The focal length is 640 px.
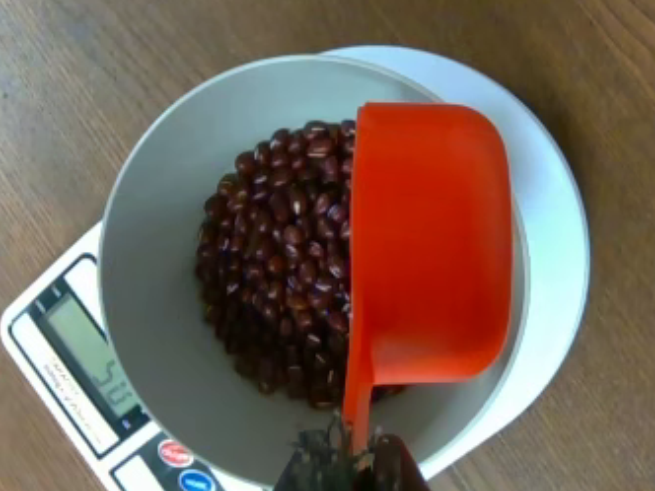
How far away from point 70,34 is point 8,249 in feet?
0.321

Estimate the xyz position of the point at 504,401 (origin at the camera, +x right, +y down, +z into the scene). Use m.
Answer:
(0.061, 0.053, 0.217)

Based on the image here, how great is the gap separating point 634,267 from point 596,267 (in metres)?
0.014

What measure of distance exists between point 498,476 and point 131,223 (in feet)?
0.556

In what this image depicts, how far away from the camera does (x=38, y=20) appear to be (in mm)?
282

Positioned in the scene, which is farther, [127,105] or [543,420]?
[127,105]

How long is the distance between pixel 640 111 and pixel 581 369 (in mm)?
101

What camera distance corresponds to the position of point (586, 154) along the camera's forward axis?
0.782 feet

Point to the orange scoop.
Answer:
(429, 243)

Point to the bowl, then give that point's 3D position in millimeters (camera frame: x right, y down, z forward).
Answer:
[143,174], at (-53, -21, 189)

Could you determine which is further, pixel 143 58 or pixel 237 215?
pixel 143 58

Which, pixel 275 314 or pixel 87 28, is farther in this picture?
pixel 87 28

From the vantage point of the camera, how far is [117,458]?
26.6 cm

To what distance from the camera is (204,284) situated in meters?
0.222

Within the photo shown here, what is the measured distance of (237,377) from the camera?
21.8 cm

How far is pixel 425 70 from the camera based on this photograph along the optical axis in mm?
210

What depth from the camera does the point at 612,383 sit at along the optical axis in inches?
9.47

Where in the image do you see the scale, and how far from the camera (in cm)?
(77, 348), 26.5 cm

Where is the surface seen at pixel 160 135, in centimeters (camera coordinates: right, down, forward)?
(-4.7, -3.1, 18.3)

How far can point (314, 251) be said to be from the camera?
0.210 metres
